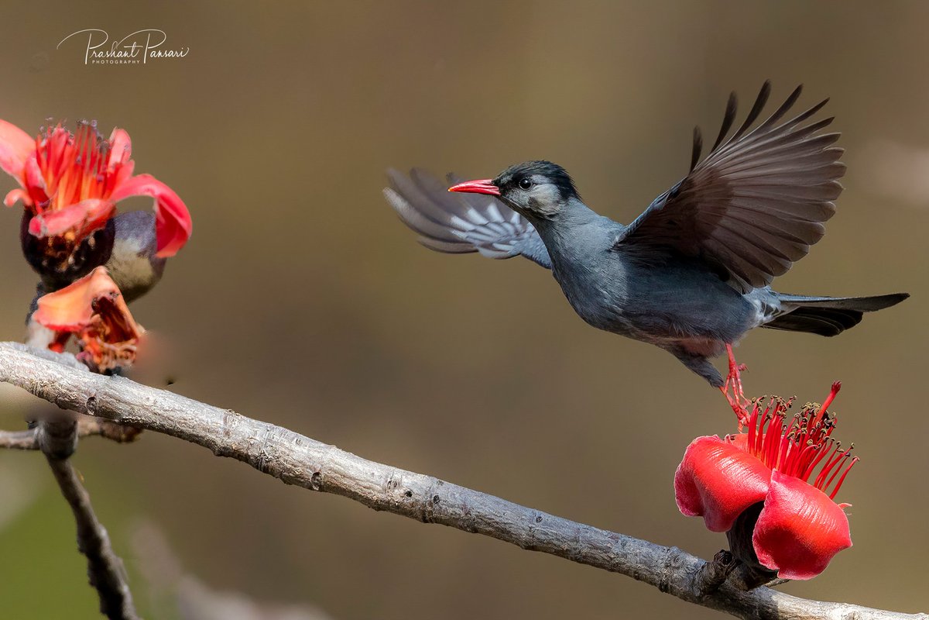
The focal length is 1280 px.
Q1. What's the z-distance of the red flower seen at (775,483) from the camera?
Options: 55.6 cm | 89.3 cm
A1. 55.6 cm

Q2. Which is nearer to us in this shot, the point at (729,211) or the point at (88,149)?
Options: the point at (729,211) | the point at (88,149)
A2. the point at (88,149)

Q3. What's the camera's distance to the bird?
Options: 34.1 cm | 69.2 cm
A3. 69.2 cm

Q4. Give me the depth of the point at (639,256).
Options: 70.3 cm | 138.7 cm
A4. 70.3 cm

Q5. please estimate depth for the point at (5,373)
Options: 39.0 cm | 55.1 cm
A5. 55.1 cm

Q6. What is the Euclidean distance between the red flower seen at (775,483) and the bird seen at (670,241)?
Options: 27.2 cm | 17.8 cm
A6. 17.8 cm

